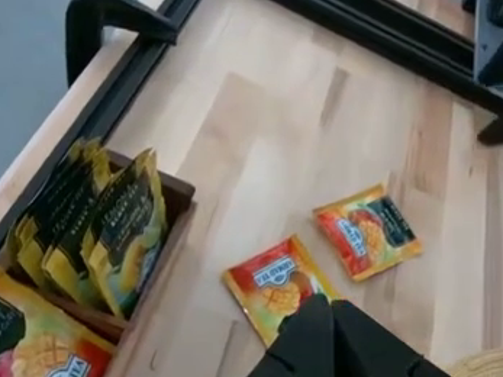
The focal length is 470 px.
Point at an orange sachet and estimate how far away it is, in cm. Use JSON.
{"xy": [364, 225], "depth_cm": 36.7}
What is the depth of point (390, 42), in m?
0.473
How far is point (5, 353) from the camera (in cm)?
19.9
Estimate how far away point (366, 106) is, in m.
0.441
